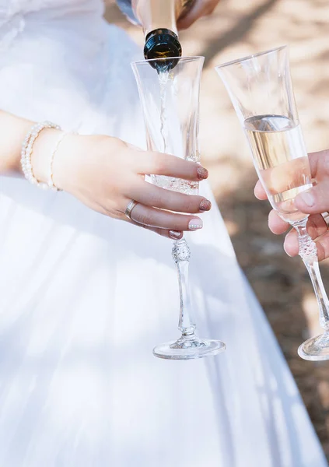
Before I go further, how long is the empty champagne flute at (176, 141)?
Somewhere around 23.0 centimeters.
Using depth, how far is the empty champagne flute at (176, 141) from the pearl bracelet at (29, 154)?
They're about 15.4 centimeters apart.
